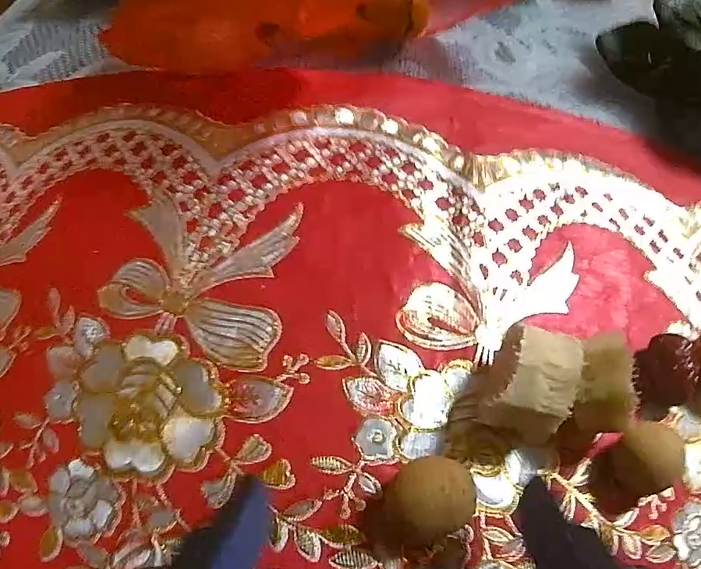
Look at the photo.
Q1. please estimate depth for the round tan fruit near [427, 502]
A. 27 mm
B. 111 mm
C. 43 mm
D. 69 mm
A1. B

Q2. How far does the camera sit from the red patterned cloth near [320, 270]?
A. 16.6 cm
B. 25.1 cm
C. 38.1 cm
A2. A

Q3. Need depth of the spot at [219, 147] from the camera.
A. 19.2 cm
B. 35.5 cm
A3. A

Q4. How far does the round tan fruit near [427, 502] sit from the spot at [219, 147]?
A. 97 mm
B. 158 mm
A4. B

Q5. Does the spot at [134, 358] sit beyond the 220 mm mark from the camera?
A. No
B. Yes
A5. A

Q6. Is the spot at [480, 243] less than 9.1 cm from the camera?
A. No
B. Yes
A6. A

